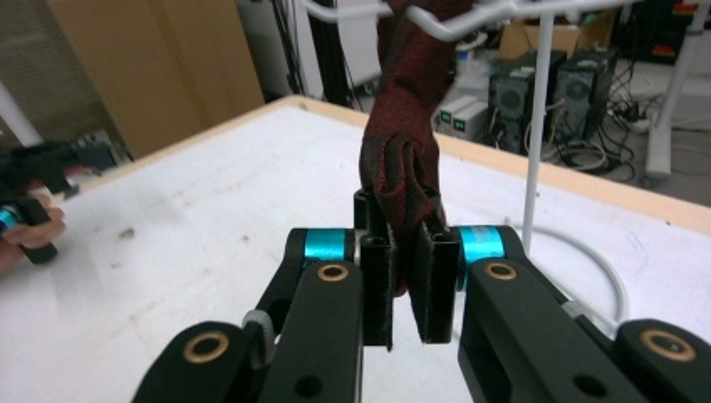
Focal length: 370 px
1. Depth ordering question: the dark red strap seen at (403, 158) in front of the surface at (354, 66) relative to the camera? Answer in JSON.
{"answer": true}
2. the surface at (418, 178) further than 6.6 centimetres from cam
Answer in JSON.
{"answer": true}
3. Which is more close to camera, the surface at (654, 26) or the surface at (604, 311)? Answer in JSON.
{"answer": "surface at (604, 311)"}
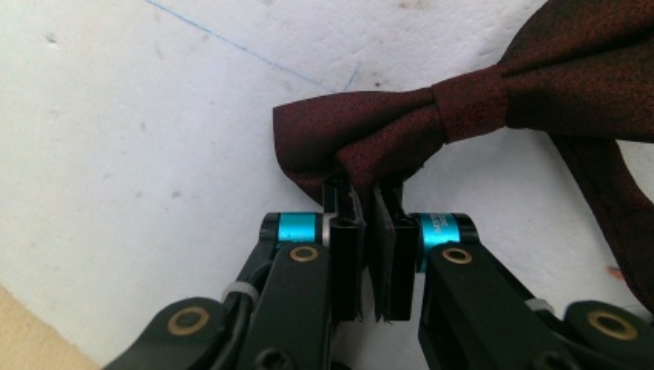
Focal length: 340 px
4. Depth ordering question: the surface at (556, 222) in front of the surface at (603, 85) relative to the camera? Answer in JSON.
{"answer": false}
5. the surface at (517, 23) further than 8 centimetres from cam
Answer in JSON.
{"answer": true}
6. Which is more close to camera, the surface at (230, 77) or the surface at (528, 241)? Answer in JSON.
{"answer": "surface at (528, 241)"}
